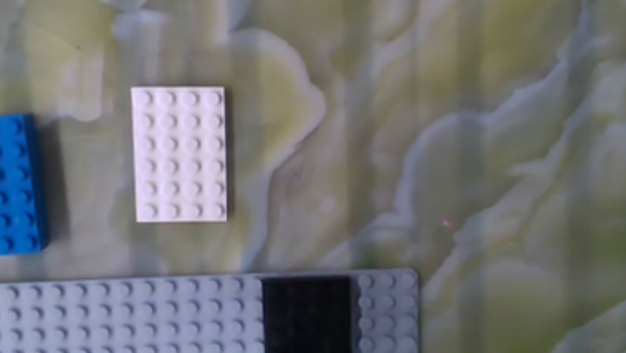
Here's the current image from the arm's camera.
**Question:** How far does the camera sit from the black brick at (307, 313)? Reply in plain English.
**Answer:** Measured from the camera, the black brick at (307, 313) is 259 millimeters away.

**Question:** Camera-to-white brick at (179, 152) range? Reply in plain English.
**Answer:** The distance from the camera to the white brick at (179, 152) is 253 millimeters.

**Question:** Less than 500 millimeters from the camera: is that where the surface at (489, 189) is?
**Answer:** Yep

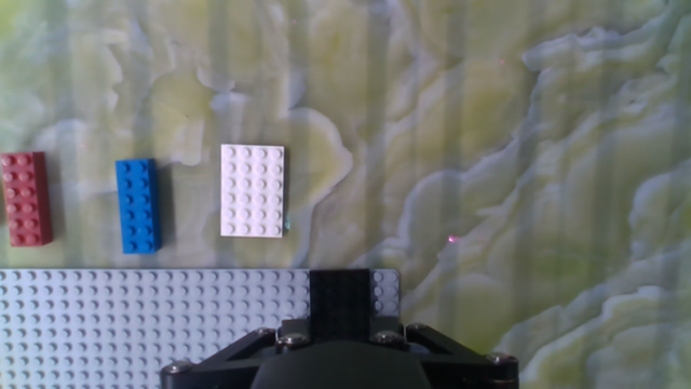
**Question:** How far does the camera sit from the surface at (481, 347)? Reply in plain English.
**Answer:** Measured from the camera, the surface at (481, 347) is 268 millimeters away.

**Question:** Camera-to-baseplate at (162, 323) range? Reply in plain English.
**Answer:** The distance from the camera to the baseplate at (162, 323) is 262 millimeters.

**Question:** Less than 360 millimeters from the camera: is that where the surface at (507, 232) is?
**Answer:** Yep

